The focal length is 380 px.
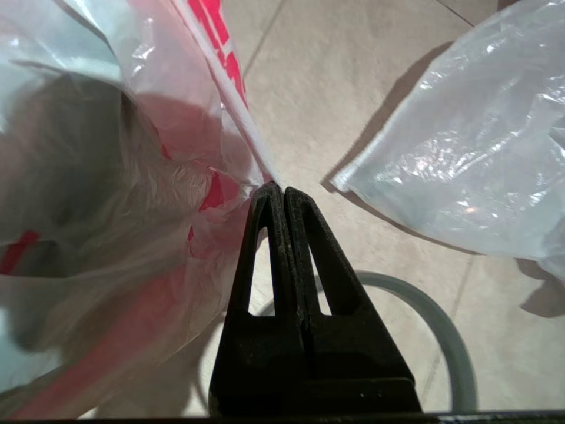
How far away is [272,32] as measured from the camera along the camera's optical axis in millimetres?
370

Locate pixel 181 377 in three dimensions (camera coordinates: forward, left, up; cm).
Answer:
(30.3, 8.2, -13.4)

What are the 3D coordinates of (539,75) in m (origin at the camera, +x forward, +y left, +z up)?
(0.339, -0.217, 0.116)

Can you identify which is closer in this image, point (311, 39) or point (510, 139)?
point (510, 139)

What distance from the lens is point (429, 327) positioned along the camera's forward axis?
39.6 centimetres

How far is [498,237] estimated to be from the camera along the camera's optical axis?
1.213 ft

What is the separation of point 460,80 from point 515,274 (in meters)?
0.228

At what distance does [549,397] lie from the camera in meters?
0.436

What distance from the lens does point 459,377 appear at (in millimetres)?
393

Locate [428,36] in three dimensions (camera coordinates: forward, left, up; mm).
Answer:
(434, -161, 194)

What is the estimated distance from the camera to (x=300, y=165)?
0.368 meters

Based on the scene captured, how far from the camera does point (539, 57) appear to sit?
34.4cm

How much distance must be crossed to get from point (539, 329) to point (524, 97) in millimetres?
264

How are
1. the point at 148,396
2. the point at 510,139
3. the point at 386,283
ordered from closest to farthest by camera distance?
1. the point at 148,396
2. the point at 510,139
3. the point at 386,283

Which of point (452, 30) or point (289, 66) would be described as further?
point (452, 30)

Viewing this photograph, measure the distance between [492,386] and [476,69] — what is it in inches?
12.62

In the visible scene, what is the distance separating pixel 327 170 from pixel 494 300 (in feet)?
0.768

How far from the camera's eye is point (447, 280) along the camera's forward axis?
0.410 m

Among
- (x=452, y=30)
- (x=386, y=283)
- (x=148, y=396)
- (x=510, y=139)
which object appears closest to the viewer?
(x=148, y=396)

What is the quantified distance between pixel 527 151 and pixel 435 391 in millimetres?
244

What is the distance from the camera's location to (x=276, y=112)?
365 millimetres

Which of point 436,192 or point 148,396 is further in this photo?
point 436,192

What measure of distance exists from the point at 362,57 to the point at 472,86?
0.112 meters
